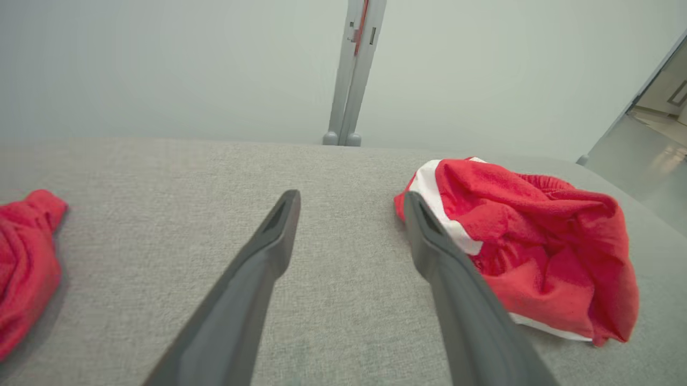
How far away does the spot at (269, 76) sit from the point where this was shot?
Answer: Looks like 22.8 inches.
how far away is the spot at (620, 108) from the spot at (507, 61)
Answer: ~21.8 inches
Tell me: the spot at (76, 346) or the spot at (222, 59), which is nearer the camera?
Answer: The spot at (76, 346) is closest.
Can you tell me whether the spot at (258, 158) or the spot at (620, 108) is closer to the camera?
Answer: It's the spot at (258, 158).
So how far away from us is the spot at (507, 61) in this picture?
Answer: The depth is 26.3 inches.
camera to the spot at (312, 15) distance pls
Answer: 20.6 inches, roughly.
